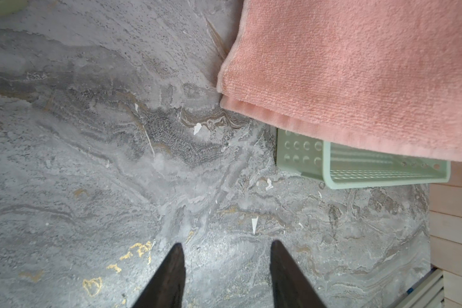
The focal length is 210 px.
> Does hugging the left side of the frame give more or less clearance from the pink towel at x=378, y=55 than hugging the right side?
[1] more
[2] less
1
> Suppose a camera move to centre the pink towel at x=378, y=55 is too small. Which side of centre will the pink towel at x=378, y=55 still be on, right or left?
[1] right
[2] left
1
